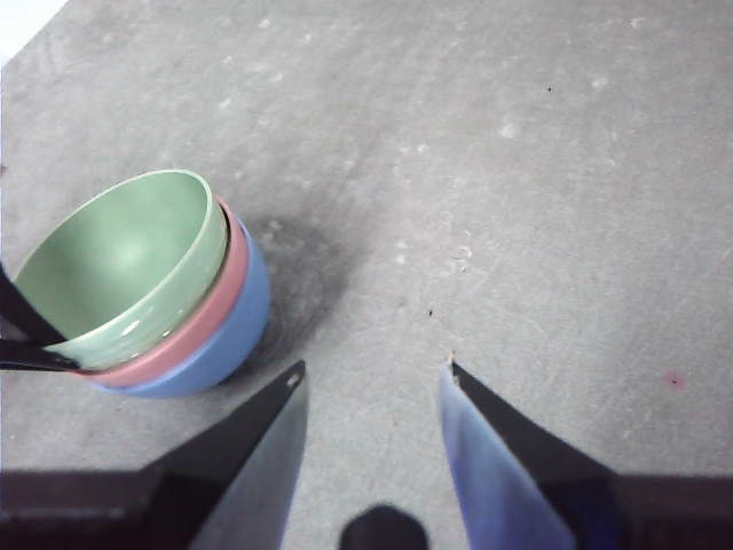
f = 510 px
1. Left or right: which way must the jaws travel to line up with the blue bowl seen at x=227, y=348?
left
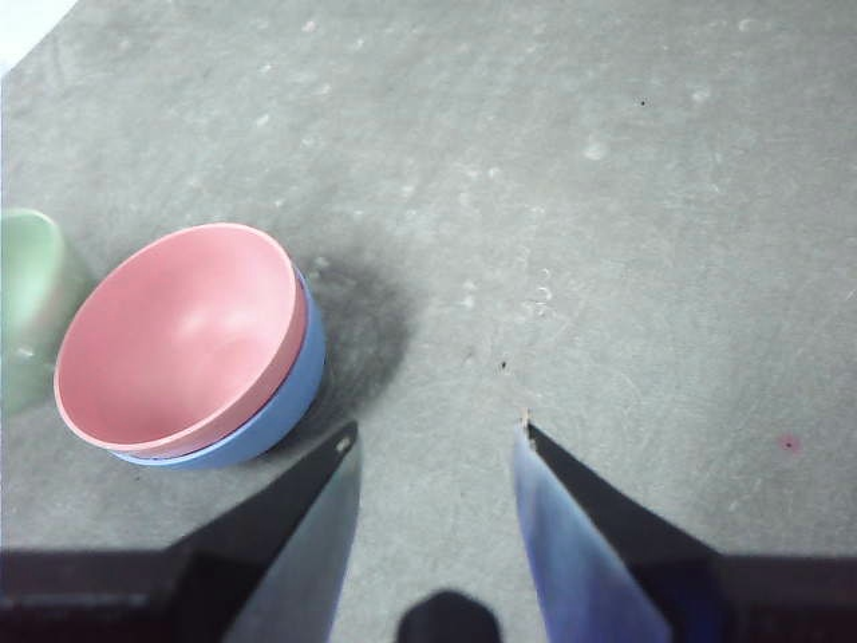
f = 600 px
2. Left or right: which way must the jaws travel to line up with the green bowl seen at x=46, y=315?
left
